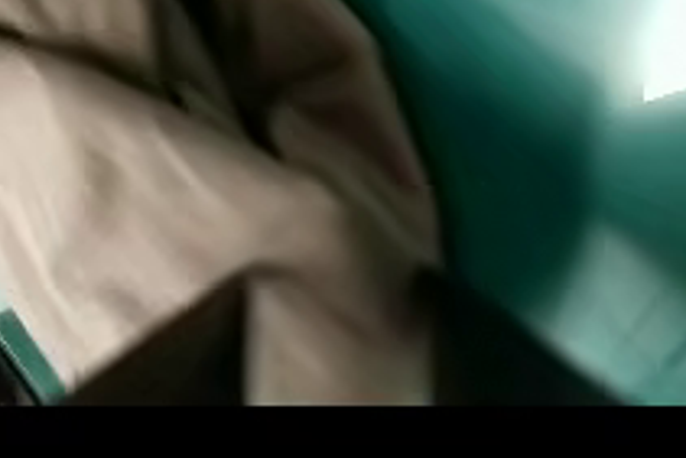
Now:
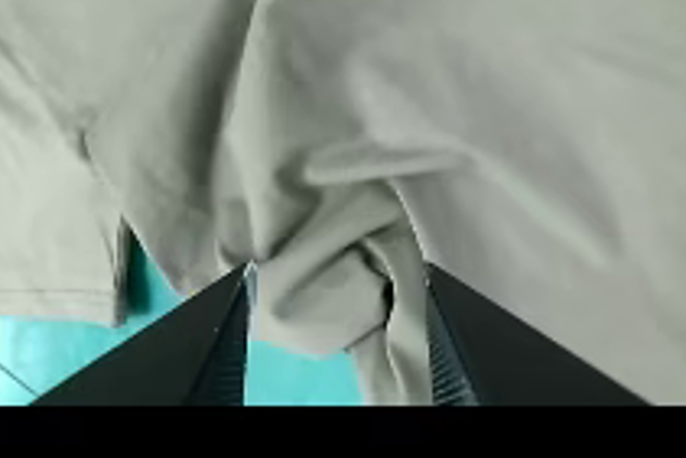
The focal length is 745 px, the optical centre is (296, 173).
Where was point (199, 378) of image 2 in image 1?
on the gripper
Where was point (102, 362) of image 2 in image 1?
on the gripper
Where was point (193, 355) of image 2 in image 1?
on the gripper
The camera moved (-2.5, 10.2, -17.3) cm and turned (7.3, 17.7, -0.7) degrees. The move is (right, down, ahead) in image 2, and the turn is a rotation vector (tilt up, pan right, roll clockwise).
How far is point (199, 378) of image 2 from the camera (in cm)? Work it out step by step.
Match in image 1: it moves with the camera, so can't triangulate
Depth: about 12.5 cm
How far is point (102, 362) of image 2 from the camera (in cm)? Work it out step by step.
Match in image 1: it moves with the camera, so can't triangulate
Depth: about 11.8 cm
